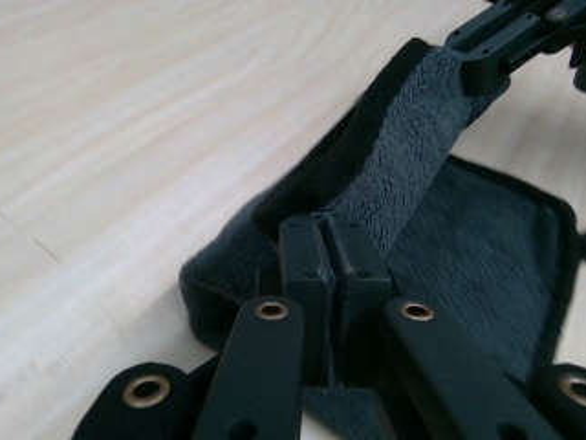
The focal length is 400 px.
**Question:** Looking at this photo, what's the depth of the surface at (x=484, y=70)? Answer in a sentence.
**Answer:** From the lens, the surface at (x=484, y=70) is about 19.3 centimeters away.

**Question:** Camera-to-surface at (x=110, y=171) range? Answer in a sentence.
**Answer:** In camera coordinates, the surface at (x=110, y=171) has a depth of 22.6 centimeters.

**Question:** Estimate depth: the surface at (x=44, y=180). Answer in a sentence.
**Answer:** The z-distance from the camera to the surface at (x=44, y=180) is 21.4 centimeters.

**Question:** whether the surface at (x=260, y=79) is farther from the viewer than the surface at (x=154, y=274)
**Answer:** Yes.

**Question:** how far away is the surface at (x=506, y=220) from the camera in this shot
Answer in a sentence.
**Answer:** Seen from the camera, the surface at (x=506, y=220) lies at a depth of 25.3 centimeters.

